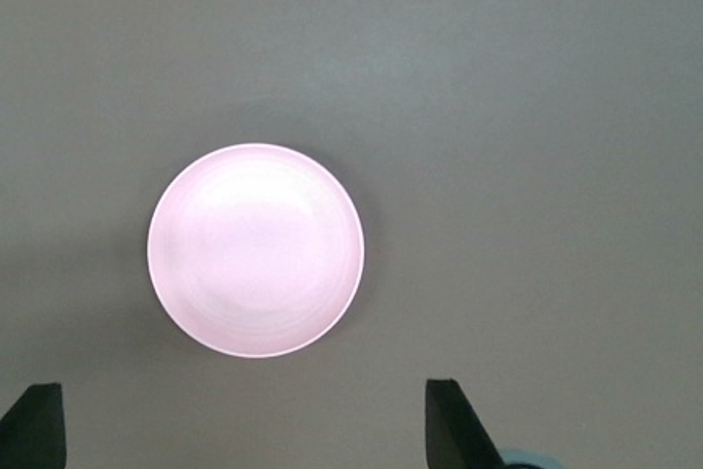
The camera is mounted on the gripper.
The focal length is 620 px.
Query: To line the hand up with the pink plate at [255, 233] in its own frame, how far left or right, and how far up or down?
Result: Move the gripper 0.014 m left and 0.049 m down.
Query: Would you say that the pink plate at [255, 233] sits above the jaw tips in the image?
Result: Yes.
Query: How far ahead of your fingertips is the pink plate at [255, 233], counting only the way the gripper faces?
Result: Around 0.412 m forward.
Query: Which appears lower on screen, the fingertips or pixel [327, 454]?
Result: In the camera image, pixel [327, 454] appears lower than the fingertips.
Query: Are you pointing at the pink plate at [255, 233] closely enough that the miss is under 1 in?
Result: No
